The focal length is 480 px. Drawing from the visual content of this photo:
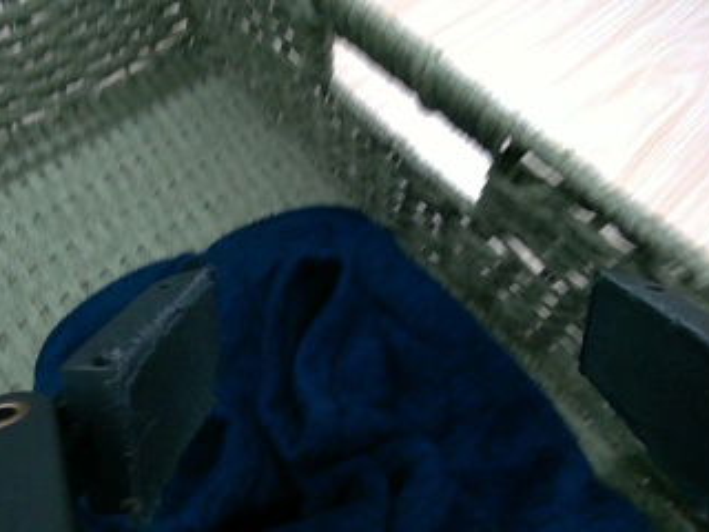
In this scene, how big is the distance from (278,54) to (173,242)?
10.5 cm

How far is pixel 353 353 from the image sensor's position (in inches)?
7.35

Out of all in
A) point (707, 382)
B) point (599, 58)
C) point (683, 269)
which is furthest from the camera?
point (599, 58)

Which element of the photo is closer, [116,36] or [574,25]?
[116,36]

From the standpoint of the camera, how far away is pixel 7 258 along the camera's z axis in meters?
0.24

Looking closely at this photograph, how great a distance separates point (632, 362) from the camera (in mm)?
82

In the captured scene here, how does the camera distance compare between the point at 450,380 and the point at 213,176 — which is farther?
the point at 213,176

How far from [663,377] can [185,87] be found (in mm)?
290

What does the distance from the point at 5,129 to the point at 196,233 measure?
0.13 metres

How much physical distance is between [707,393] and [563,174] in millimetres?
70

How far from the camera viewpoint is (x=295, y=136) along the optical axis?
262mm

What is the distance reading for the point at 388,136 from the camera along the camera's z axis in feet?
0.62

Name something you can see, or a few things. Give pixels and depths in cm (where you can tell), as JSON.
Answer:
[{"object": "blue cloth", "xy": [355, 389], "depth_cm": 18.0}, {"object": "basket wall", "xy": [466, 189]}]

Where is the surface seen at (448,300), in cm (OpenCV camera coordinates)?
(3.9, 1.4, 19.9)

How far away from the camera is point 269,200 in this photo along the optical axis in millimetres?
253

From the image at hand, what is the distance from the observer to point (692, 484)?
0.231 feet

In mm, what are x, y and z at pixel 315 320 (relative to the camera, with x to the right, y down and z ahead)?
(-15, 21, 188)

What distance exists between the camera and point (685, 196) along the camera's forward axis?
26.1 centimetres
